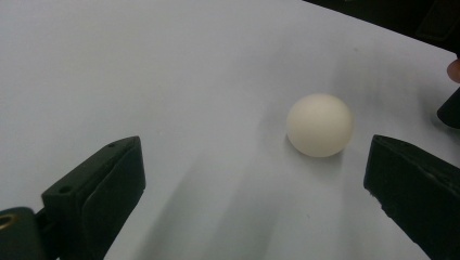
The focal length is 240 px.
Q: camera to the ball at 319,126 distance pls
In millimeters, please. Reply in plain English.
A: The estimated depth of the ball at 319,126 from the camera is 135 millimeters.
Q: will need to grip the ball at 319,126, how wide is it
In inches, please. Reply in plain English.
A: The width of the ball at 319,126 is 1.5 inches.
